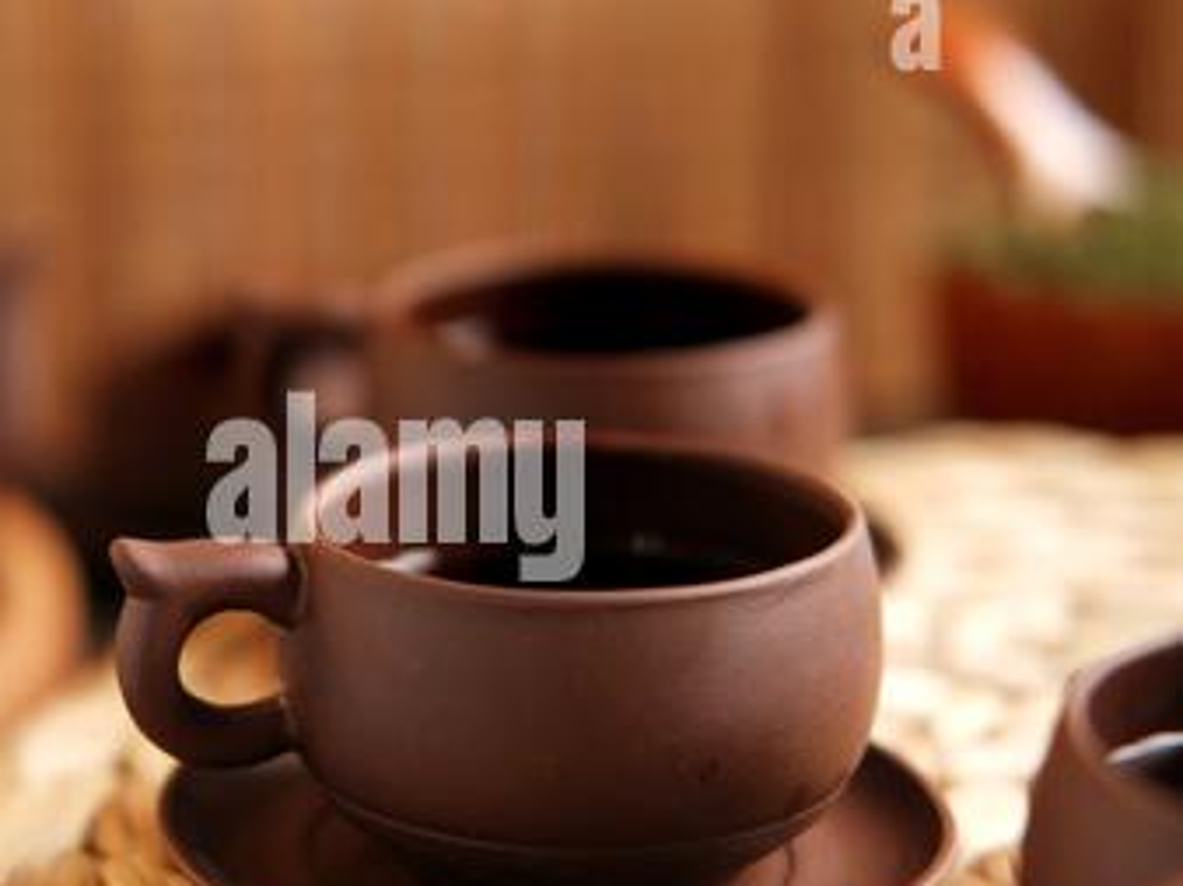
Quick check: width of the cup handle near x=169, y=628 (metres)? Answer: 0.022 m
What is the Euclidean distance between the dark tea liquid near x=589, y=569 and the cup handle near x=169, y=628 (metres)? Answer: 0.059 m
